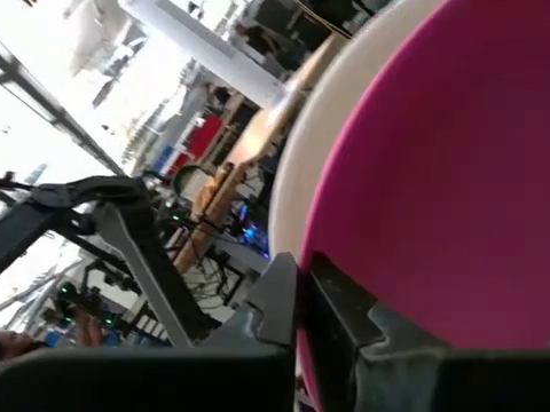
How far away does the spot at pixel (157,88) sit from the point where this was shot?
Answer: 427 centimeters
How far does the spot at pixel (298,55) lie from the point of view of this shot?
Answer: 354 centimeters
Guess how far the spot at pixel (240,80) is from the lens.
Answer: 178 centimeters
Is the spot at pixel (186,180) set back farther from the camera than the spot at pixel (352,104)?
Answer: yes
If I drew a straight line from the spot at pixel (186,180) to the spot at pixel (185,205), how long would it be?
Answer: 16 centimeters
What's the distance to the spot at pixel (185,205) from the camera position?
Answer: 216 centimeters
Based on this photo, what's the distance between the spot at pixel (240,80) and the spot at pixel (298,55)?
Answer: 198 centimeters
From the camera, how far is the spot at pixel (67,119)?
Answer: 339 centimeters
